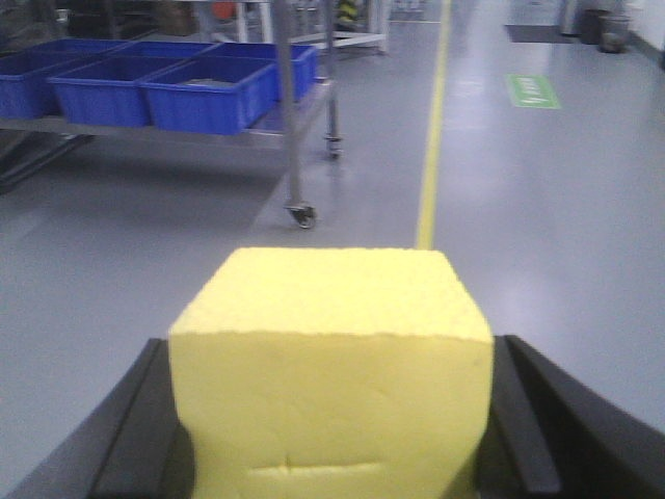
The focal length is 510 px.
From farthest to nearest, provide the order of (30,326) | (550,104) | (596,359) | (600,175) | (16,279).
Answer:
(550,104), (600,175), (16,279), (30,326), (596,359)

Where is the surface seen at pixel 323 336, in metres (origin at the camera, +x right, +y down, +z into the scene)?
(-0.001, 0.016, 0.081)

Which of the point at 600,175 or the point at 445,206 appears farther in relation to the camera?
the point at 600,175

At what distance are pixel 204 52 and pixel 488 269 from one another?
4.924 feet

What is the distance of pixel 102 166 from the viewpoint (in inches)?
100.10

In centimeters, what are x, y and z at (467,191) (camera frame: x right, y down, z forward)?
(58.0, -17.4, 221.4)

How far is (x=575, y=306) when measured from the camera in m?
1.568

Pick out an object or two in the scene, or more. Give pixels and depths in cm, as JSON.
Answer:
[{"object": "yellow foam block", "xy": [333, 311], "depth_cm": 8.7}]

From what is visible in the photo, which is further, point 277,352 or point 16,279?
point 16,279

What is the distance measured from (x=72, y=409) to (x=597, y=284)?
5.113 feet

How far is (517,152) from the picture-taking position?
8.356 ft

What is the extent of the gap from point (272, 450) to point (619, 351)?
156.0cm

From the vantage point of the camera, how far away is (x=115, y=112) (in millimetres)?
1841

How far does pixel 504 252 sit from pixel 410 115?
1.432 meters

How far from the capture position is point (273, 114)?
2016 mm

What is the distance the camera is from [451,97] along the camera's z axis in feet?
10.877

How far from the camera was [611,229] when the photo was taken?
1931 mm

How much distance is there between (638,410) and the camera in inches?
48.84
